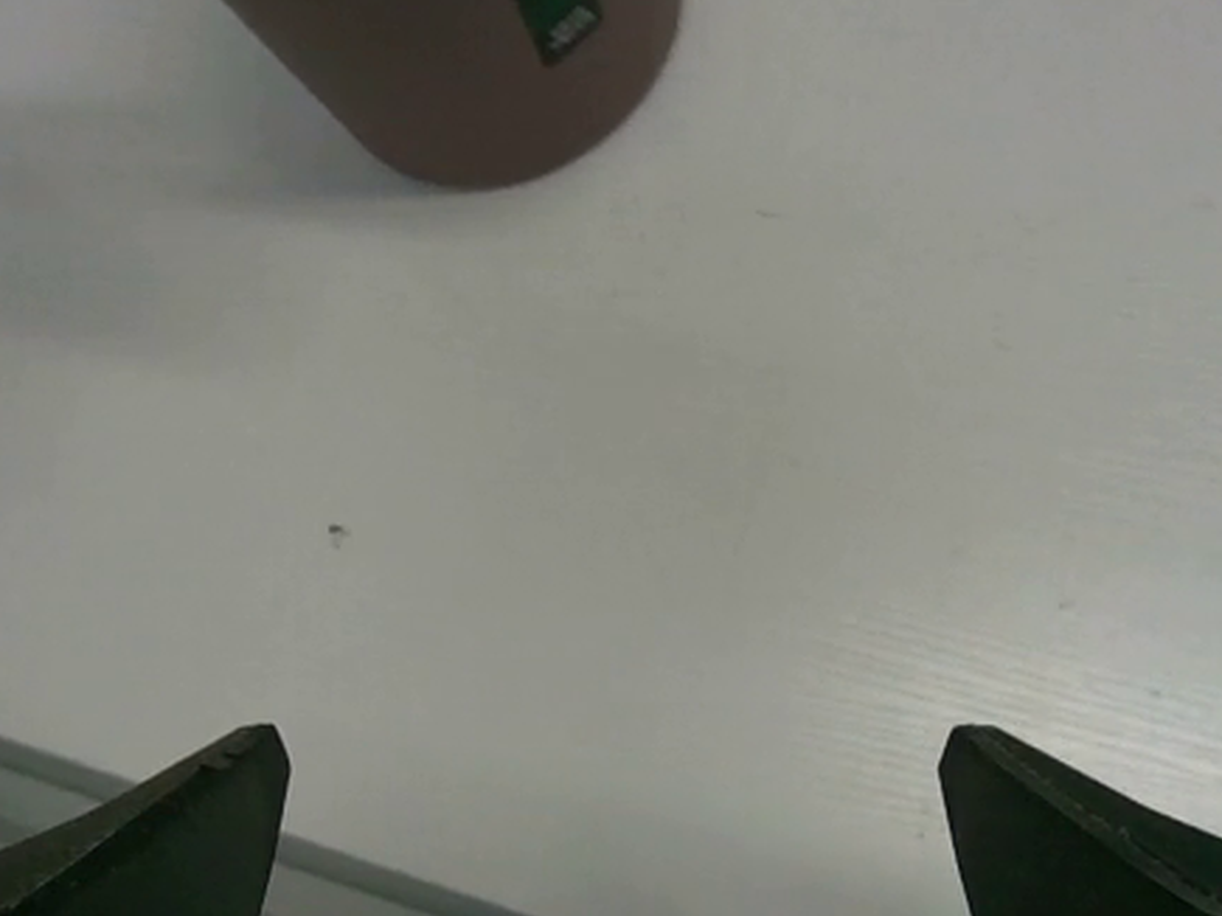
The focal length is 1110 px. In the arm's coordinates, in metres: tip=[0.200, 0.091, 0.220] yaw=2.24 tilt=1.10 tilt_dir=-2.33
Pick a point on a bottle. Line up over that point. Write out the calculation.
Bottle: pixel (481, 35)
Where the gripper would land: (802, 806)
Gap right in the picture ≈ -0.082 m
Gap up in the picture ≈ 0.246 m
Picture right, in the arm's axes = (cos(yaw), sin(yaw)) = (cos(2.24), sin(2.24)) = (-0.620, 0.784)
Picture up, in the arm's axes = (-sin(yaw), cos(yaw)) = (-0.784, -0.620)
Move = gap right * picture right + gap up * picture up = -0.082 * (-0.620, 0.784) + 0.246 * (-0.784, -0.620) = (-0.142, -0.217) m
Target = tip + move = (0.200, 0.091) + (-0.142, -0.217) = (0.058, -0.126) m
Length of the move = sqrt((-0.142)^2 + (-0.217)^2) = 0.259 m
Lined up already (within 0.02 m)? 0.259 >= 0.02, so no
